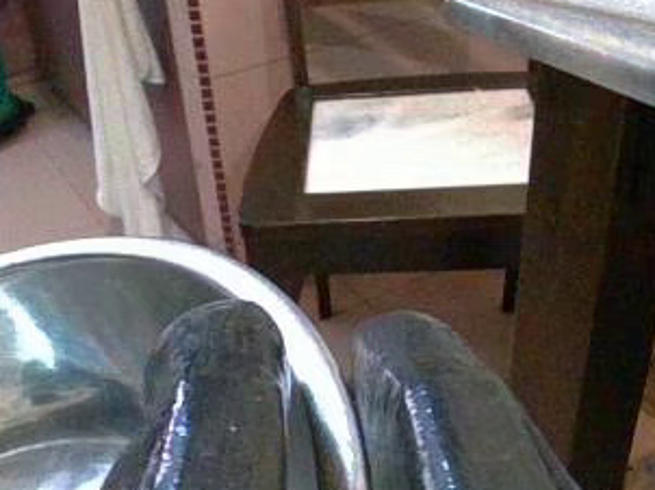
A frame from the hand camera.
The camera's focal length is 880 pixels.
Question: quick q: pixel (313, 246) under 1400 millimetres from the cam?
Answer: yes

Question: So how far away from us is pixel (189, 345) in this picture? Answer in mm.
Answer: 86 millimetres

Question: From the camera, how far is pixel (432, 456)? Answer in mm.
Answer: 71 millimetres

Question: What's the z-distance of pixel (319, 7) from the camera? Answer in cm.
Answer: 113.0 centimetres

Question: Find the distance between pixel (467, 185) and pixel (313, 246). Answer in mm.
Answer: 168 millimetres

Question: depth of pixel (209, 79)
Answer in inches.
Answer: 47.6 inches

